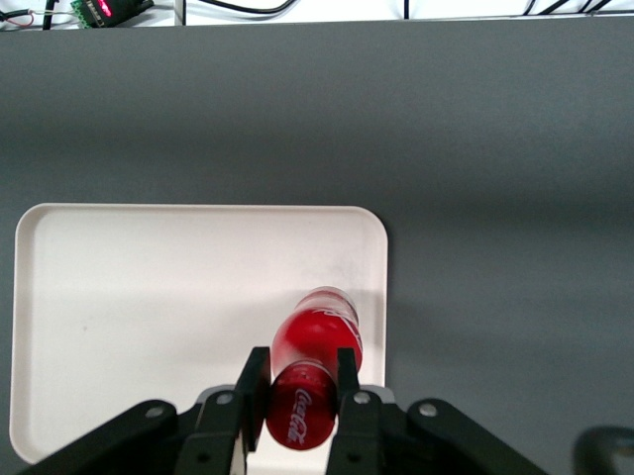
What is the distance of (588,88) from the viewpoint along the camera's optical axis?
36.0 centimetres

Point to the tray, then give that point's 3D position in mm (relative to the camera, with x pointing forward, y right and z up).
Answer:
(150, 298), at (387, -175, -62)

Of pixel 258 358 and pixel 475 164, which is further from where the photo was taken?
pixel 475 164

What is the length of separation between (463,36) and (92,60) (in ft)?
1.239

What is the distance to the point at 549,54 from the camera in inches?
14.29

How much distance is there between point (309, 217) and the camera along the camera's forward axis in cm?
37.6

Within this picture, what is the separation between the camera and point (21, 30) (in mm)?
409

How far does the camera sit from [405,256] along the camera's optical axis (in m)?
0.370

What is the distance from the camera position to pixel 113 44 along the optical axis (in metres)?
0.393

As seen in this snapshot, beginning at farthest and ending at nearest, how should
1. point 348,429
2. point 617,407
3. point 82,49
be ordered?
point 82,49 > point 617,407 > point 348,429

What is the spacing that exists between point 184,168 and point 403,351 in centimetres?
28.4

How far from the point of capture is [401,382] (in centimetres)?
36.8

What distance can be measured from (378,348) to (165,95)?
333 mm

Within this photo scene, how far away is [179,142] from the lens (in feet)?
1.268

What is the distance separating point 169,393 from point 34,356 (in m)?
0.151

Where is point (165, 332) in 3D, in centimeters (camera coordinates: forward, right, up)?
(38.5, -15.8, -9.7)

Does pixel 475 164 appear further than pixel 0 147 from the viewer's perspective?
No

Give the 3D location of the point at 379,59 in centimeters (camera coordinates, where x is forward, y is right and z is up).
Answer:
(37.4, 5.7, 17.6)
